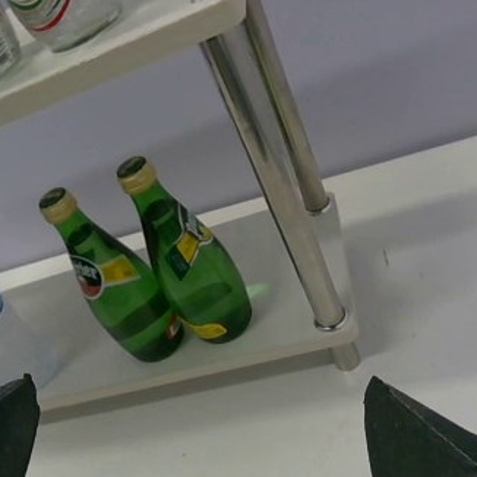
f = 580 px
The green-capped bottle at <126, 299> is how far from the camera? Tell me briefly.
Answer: Measured from the camera, the green-capped bottle at <126, 299> is 49.7 cm away.
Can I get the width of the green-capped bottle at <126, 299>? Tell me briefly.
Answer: The breadth of the green-capped bottle at <126, 299> is about 5.6 cm.
